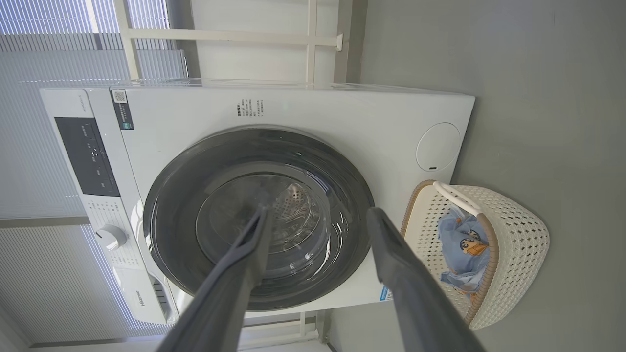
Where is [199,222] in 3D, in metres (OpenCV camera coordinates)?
(-0.225, 0.094, 0.495)

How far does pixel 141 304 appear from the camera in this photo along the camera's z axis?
57.6 cm

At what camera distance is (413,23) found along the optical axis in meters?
0.72

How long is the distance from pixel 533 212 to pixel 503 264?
0.13 m

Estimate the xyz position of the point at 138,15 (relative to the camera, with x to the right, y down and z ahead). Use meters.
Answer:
(-0.737, -0.693, 1.009)

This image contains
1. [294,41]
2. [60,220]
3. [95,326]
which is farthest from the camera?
[95,326]

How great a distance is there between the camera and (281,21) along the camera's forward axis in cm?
111.1

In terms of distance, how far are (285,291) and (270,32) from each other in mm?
1087

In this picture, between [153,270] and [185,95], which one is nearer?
[185,95]

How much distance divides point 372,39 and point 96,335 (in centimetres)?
263.9

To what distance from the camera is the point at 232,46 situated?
3.644ft

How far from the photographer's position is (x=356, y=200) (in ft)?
1.58

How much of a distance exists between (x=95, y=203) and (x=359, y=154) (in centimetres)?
52.3

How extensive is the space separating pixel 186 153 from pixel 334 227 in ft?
1.07

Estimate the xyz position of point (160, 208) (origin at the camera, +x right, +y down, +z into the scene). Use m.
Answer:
(-0.263, 0.056, 0.427)

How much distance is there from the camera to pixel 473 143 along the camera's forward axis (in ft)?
1.69

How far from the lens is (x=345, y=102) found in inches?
17.19

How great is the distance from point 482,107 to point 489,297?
0.36m

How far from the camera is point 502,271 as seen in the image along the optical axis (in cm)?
34.5

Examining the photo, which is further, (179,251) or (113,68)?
(113,68)

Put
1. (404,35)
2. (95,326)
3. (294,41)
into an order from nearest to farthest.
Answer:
(404,35) → (294,41) → (95,326)

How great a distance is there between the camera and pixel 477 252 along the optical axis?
0.41 meters

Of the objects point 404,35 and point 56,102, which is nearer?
point 56,102
